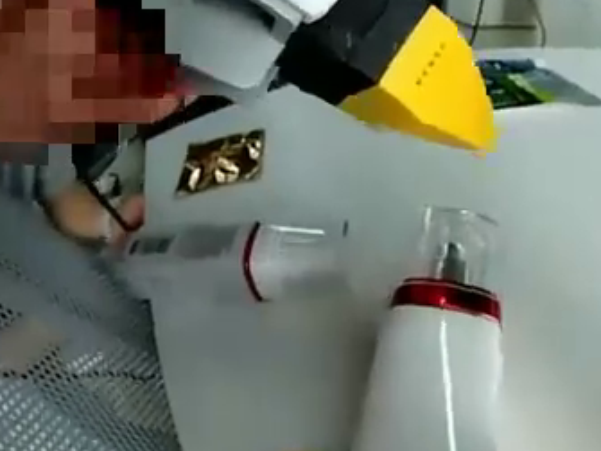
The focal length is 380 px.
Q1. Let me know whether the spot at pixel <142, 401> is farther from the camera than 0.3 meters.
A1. No.

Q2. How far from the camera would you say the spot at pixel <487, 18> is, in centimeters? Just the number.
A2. 278.1

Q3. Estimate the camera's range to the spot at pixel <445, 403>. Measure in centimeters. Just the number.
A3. 8.2

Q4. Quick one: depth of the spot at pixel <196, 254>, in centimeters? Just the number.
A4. 16.5

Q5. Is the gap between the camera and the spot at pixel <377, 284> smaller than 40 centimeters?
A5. Yes.

